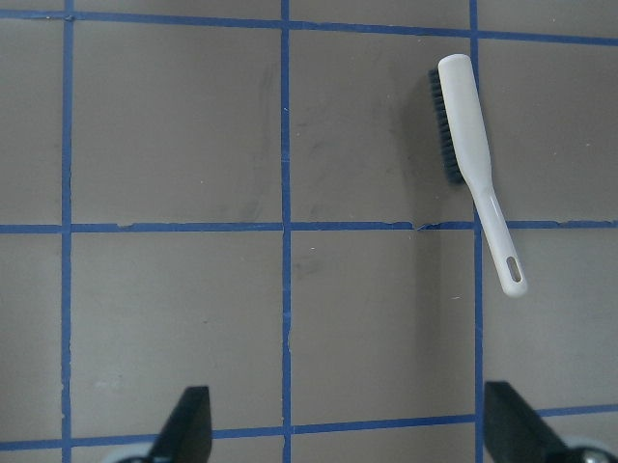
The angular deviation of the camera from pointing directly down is 6 degrees.
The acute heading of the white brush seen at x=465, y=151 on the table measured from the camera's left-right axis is 77 degrees.
